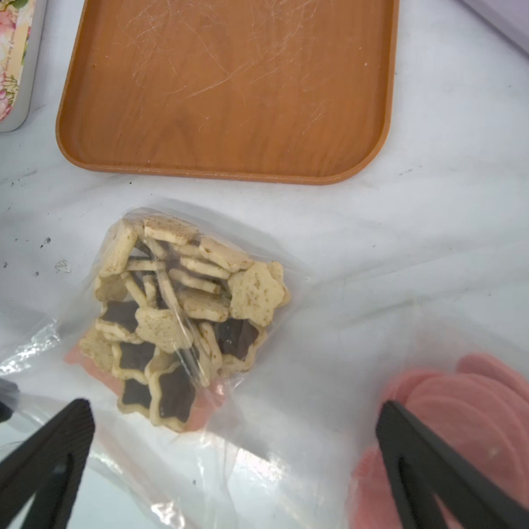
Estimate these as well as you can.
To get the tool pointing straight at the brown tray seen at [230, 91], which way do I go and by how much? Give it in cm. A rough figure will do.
The move is 0 cm left and 9 cm up.

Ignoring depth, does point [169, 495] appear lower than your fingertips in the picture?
Yes.

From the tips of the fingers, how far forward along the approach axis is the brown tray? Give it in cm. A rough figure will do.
About 16 cm.

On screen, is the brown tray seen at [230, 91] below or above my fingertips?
In the photo, the brown tray seen at [230, 91] is above the fingertips.

